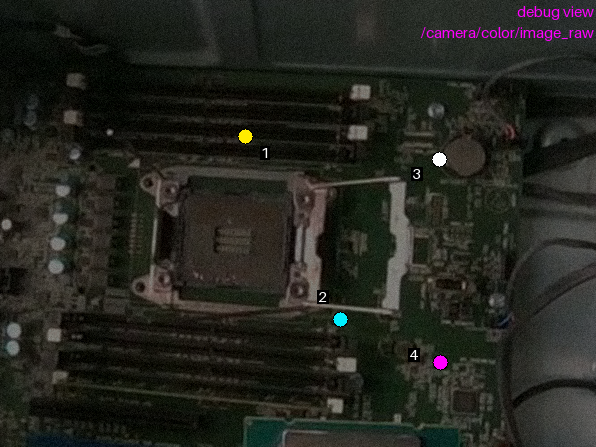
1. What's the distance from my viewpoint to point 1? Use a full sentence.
In camera coordinates, point 1 has a depth of 37.3 cm.
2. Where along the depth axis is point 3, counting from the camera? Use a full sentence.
From where the picture was taken, point 3 is about 37.3 cm away.
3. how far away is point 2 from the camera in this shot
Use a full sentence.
The distance from the camera to point 2 is 36.6 cm.
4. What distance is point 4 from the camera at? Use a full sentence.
The camera sees point 4 at a depth of 36.5 cm.
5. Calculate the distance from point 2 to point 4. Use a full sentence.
The vector from point 2 to point 4 has a length of 5.3 cm.
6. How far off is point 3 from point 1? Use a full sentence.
Between point 1 and point 3, the distance is 9.9 cm.
